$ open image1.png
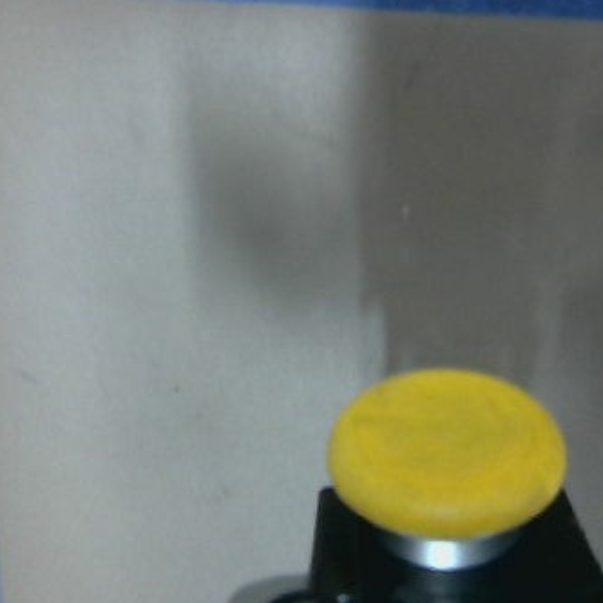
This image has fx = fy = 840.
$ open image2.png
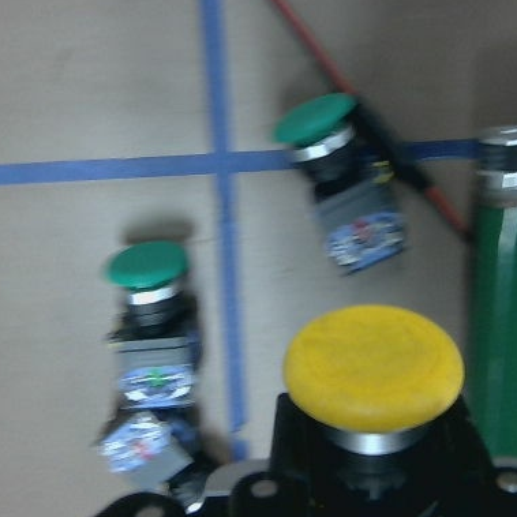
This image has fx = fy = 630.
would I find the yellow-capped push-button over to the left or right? right
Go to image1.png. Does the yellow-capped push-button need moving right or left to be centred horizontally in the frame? left
